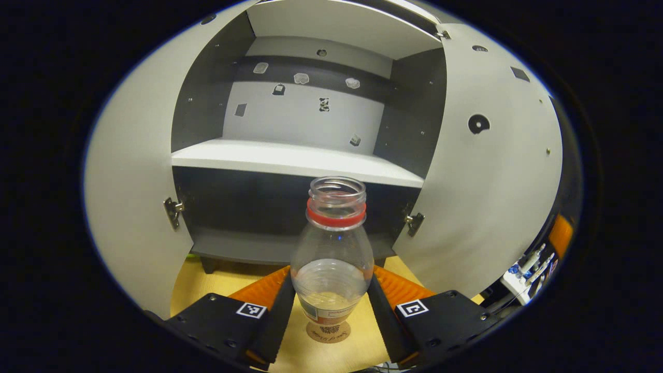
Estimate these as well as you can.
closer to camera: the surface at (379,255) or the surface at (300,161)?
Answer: surface at (300,161)
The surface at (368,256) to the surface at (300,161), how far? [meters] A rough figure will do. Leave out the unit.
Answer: 0.19
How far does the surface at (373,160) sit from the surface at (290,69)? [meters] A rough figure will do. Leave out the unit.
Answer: 0.39
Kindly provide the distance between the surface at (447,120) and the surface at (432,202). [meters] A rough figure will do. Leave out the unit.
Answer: 0.18
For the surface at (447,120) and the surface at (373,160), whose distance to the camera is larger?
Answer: surface at (373,160)
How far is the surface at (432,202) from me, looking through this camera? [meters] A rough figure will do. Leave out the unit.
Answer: 0.26
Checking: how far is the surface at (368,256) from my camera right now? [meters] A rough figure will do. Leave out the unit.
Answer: 0.10
